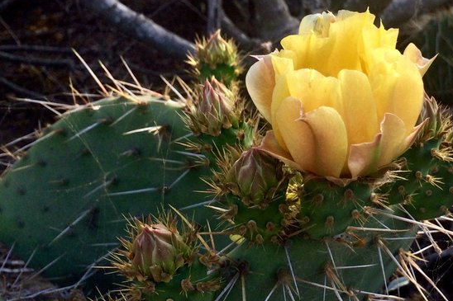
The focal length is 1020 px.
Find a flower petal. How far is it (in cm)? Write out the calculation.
Position in the image: (313, 137)
Edges: (283, 100), (341, 171)
Apparent span = sqrt((341 - 283)^2 + (171 - 100)^2) = 92 px
Real span ≈ 3.6 cm
Distance from the camera = focal length * real span / apparent span = 1020 * 3.6 / 92 = 39.9 cm
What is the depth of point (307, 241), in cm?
44.7
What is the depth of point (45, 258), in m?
0.571
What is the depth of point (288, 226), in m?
0.441
